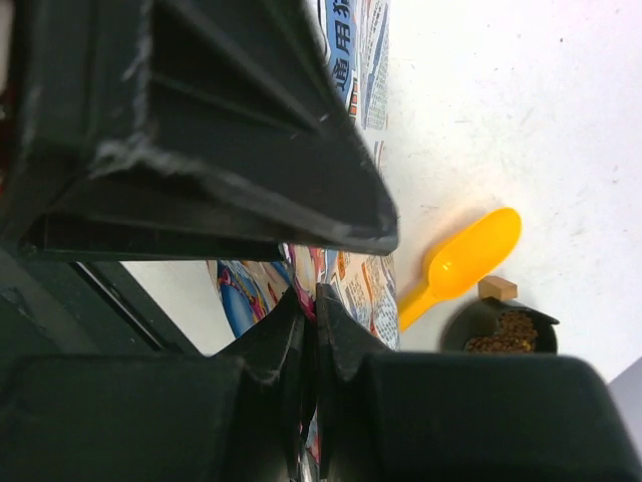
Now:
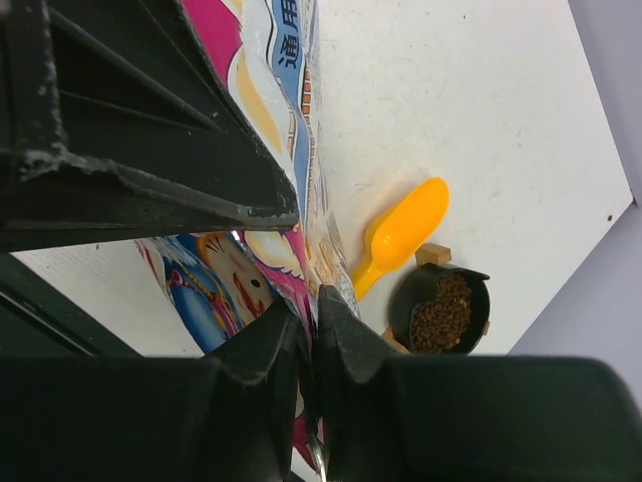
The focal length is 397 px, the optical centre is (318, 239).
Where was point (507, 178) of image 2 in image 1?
[594, 216]
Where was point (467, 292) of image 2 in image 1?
[533, 335]
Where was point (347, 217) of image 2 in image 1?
[407, 238]
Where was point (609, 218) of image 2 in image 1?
out of view
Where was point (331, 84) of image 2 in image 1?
[406, 103]
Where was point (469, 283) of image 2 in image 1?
[536, 325]
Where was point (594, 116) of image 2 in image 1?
out of view
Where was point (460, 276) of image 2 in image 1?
[527, 316]
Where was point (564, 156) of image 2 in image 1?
out of view
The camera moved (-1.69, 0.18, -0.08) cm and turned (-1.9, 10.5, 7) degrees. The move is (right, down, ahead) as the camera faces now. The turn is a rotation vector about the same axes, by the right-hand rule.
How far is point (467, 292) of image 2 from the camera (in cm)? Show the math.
Match in image 1: (533, 335)
Lens distortion: small
With the camera's turn undone = (533, 335) rotated by (1.9, -10.5, -7) degrees = (454, 294)
Disparity in x = 454 − 467 = -13 px
Pixels from centre = 454 − 318 = 136 px
Depth = (focal length × move right − pixels from centre × move ahead) ÷ disparity = (397 × (-1.69) − 136 × (-0.08)) ÷ (-13) = (-670.93 − (-10.88)) ÷ (-13) = -660.05 ÷ (-13) = 50.8 cm
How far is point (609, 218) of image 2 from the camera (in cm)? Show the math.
Match in image 1: out of view, so can't triangulate
Estimated depth ≈ 67.1 cm
